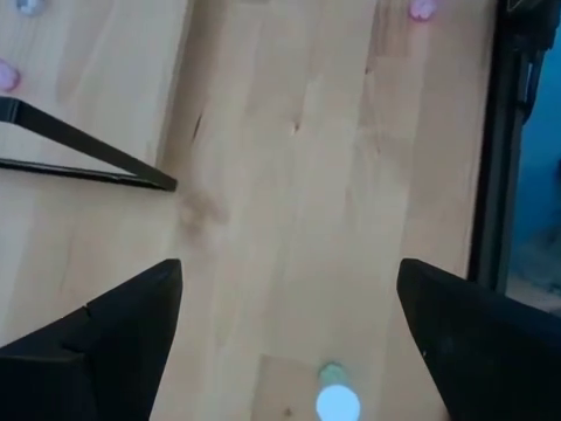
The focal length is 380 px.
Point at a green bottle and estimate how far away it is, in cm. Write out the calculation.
Location: (336, 397)
Edges: (318, 391), (353, 391)
Size in the image = 353 − 318 = 35 px
True size ≈ 2.1 cm
Depth = focal length × true size / size in the image = 380 × 2.1 / 35 = 22.8 cm
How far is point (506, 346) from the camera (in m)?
0.07
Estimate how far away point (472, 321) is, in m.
0.07
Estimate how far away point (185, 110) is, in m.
0.34
